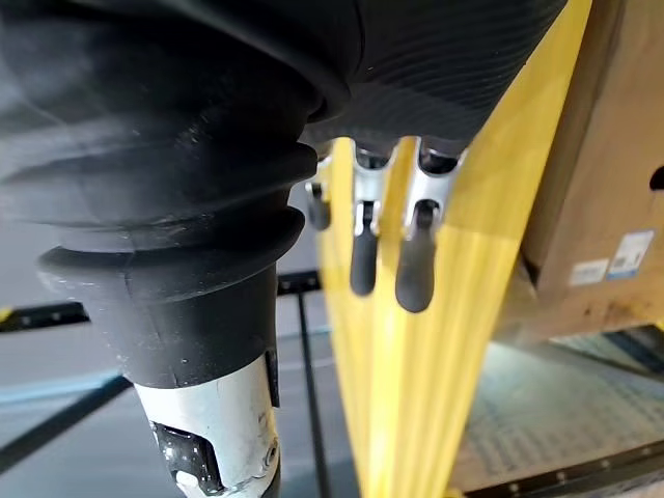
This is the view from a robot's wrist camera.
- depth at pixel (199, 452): 8 centimetres
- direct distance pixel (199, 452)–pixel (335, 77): 9 centimetres
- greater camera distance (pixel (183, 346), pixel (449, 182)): pixel (449, 182)
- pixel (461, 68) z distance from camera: 7 centimetres
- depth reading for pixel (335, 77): 6 centimetres
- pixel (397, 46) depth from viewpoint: 6 centimetres
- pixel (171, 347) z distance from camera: 6 centimetres
